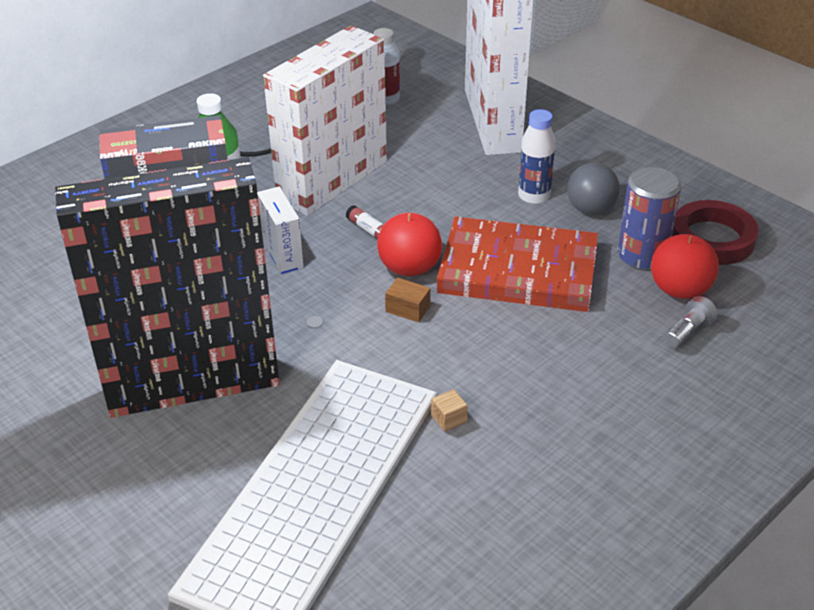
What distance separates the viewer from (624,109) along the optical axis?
2964 millimetres

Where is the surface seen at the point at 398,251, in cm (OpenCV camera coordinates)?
(-1.1, -6.8, 143.3)

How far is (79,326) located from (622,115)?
1879 mm

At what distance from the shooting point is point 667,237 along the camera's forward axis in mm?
1460

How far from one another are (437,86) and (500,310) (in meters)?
0.550

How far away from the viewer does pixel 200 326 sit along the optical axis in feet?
4.085

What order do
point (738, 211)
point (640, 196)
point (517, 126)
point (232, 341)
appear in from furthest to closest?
point (517, 126) → point (738, 211) → point (640, 196) → point (232, 341)

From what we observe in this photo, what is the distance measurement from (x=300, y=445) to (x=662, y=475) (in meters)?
0.394

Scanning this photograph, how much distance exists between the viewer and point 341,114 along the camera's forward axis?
5.063 ft

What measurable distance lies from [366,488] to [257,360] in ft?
0.686

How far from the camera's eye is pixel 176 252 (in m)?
1.172

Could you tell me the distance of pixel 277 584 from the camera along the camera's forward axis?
3.637 feet

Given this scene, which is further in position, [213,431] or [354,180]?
[354,180]

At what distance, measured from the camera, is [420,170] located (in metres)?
1.663

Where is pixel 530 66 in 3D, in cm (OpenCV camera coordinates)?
(34.0, -65.7, 313.3)

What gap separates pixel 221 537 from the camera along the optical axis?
1152 millimetres

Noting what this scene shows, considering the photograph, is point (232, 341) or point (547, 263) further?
point (547, 263)
